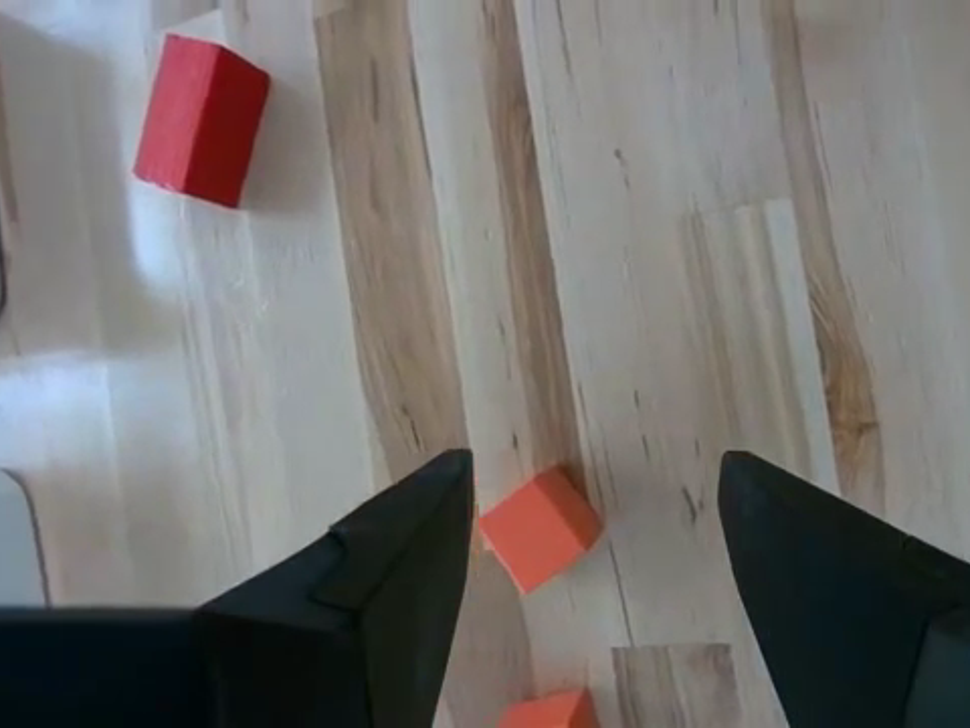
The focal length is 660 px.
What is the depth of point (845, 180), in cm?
21.6
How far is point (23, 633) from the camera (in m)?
0.03
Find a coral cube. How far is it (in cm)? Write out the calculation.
Location: (540, 528)
Endpoints: (499, 557), (586, 498)
Size in pixels = √((586 − 499)² + (557 − 498)²) = 105 px
Actual size ≈ 3.6 cm
Depth = focal length × actual size / size in pixels = 660 × 3.6 / 105 = 22.6 cm
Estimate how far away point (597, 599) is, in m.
0.24
